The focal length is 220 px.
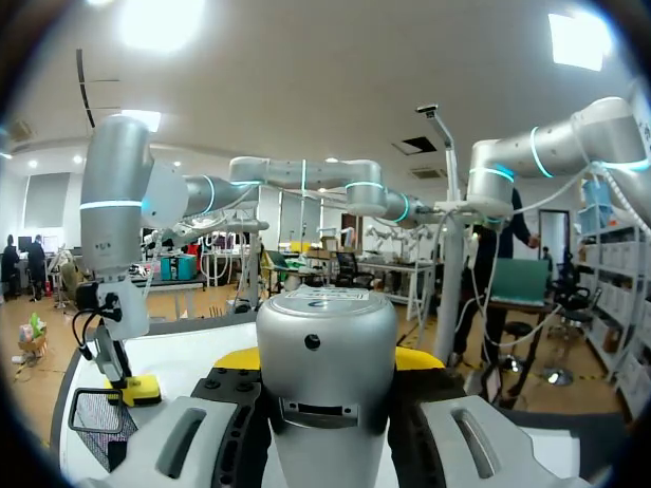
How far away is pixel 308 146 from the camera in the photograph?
11.400 feet

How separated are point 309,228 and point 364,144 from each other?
2.605m

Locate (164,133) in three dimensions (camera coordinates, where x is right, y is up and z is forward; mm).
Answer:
(-2514, 1745, 2494)

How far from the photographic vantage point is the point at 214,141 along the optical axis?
121.30 inches

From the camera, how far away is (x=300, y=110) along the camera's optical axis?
93.47 inches

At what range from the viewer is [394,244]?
381.3 cm

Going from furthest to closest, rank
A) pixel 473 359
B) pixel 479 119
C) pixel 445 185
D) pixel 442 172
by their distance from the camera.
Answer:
pixel 445 185 → pixel 442 172 → pixel 479 119 → pixel 473 359

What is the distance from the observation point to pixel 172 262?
1263 millimetres

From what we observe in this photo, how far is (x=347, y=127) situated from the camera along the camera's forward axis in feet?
9.024

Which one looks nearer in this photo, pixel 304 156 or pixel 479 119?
pixel 479 119

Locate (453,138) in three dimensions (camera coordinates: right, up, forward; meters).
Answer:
(1.783, 1.506, 2.522)

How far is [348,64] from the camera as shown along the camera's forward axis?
1.510m

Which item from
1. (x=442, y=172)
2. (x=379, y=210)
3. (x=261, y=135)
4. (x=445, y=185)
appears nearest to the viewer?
(x=379, y=210)

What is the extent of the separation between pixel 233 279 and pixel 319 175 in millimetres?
4631

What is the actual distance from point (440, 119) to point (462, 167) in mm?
3530

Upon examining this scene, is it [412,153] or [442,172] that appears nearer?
[412,153]

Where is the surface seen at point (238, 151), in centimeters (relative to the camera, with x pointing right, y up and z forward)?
(-158.4, 168.5, 360.1)

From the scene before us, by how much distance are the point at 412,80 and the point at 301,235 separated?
160.87 inches

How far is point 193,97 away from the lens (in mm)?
1829

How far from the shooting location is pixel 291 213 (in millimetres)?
5228

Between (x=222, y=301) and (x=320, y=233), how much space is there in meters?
2.754

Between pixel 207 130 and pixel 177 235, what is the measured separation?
2.220 meters

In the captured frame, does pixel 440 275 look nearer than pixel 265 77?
No
